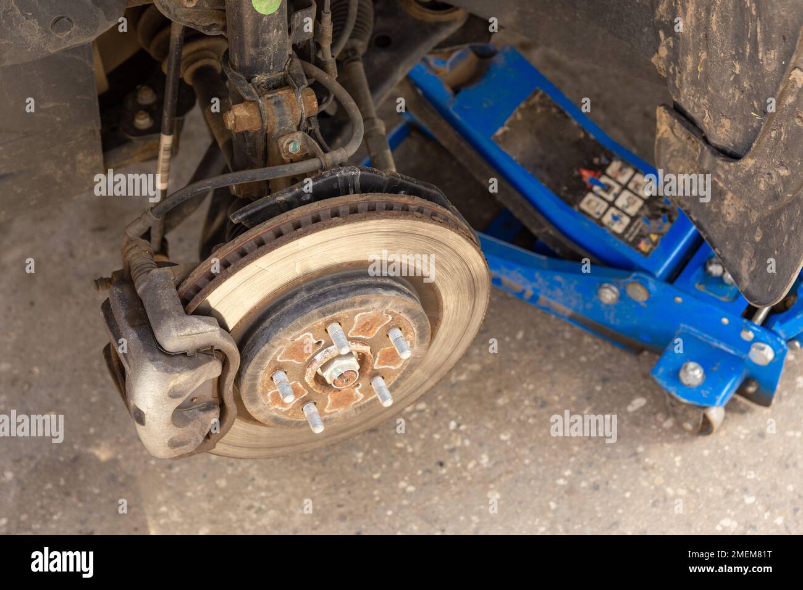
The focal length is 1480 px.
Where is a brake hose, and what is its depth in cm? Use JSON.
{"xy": [268, 170], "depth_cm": 125.4}
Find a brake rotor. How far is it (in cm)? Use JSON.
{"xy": [347, 295], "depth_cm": 128.2}
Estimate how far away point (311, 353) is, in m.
1.314
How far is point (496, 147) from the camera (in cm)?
163.8
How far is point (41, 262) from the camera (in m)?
1.724
